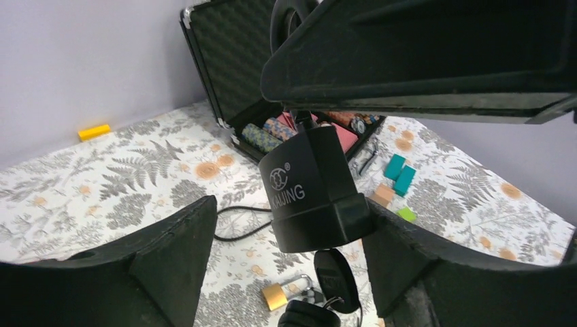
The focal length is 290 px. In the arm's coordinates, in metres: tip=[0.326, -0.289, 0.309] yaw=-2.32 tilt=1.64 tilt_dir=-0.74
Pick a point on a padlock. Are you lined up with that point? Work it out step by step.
Padlock: pixel (277, 299)
Spot straight below the gripper: (285, 203)
Error right in the picture ≈ 0.030 m (measured parallel to the ground, though from here the point appears left of the landing spot)
Error up in the picture ≈ 0.051 m (measured parallel to the ground, though from here the point appears below the landing spot)
Picture right, in the arm's axes = (cos(yaw), sin(yaw)) = (cos(-2.32), sin(-2.32)) = (-0.681, -0.732)
Picture up, in the arm's axes = (-sin(yaw), cos(yaw)) = (0.732, -0.681)
Move = error right * picture right + error up * picture up = 0.030 * (-0.681, -0.732) + 0.051 * (0.732, -0.681) = (0.017, -0.057) m
Target = tip + move = (0.326, -0.289) + (0.017, -0.057) = (0.343, -0.346) m
Length of the move = sqrt(0.017^2 + (-0.057)^2) = 0.059 m
Lined up (within 0.02 m)? 0.059 >= 0.02, so no
